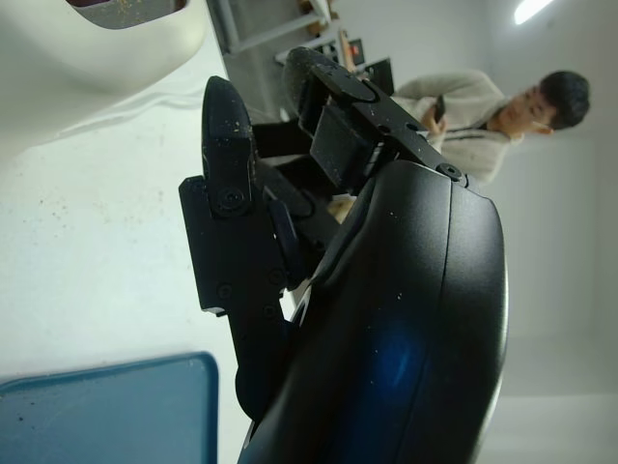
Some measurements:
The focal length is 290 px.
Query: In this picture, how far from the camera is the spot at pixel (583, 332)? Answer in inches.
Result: 99.5
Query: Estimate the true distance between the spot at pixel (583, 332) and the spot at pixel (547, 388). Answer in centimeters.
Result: 61.2
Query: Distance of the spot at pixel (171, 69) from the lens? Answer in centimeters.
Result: 12.1
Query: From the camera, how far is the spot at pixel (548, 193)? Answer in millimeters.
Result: 2438
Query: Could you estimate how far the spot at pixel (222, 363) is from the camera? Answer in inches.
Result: 13.8
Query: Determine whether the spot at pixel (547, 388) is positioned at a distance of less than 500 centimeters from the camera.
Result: yep
